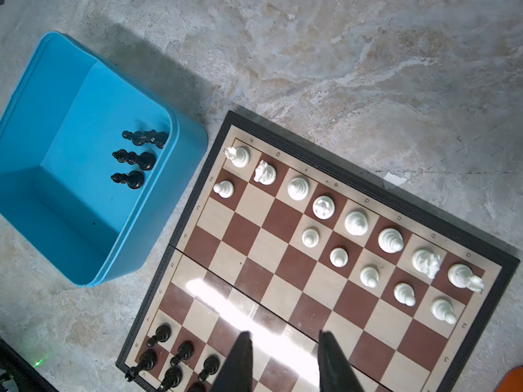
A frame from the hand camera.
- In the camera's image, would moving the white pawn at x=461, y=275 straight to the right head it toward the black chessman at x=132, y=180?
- No
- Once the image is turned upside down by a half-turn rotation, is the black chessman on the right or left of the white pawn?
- Right
